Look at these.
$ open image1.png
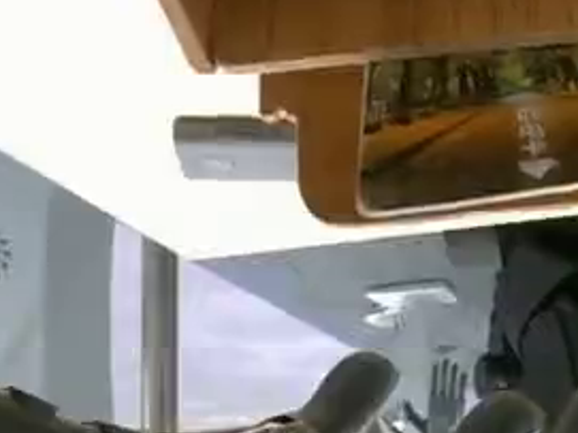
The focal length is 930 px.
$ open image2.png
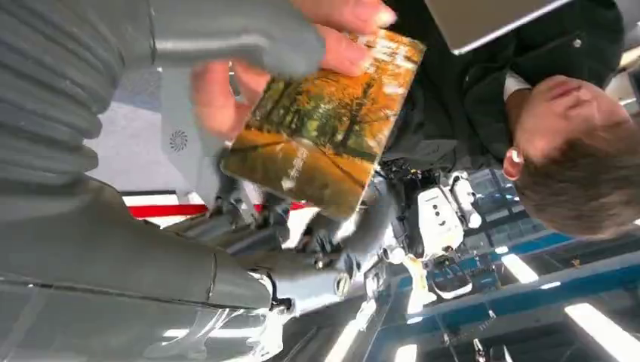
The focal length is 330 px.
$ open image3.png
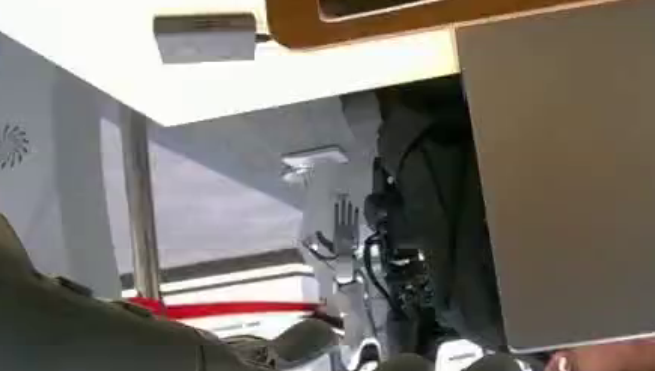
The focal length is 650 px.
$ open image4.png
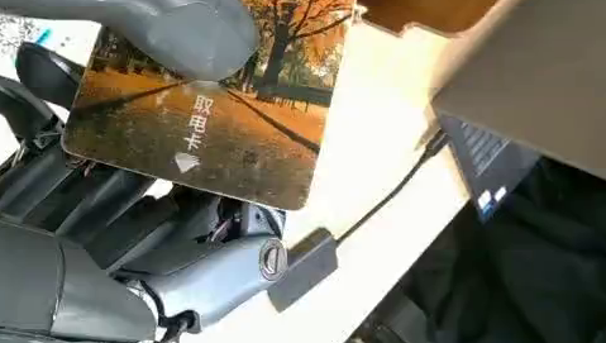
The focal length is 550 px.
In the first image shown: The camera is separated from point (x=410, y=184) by 13.2cm.
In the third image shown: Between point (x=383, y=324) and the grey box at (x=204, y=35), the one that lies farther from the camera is point (x=383, y=324).
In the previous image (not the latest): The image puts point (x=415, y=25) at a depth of 18.8cm.
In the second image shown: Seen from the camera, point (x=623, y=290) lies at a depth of 311.2cm.
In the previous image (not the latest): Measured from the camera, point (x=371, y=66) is 57.6cm away.
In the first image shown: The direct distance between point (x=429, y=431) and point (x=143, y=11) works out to 176.1cm.
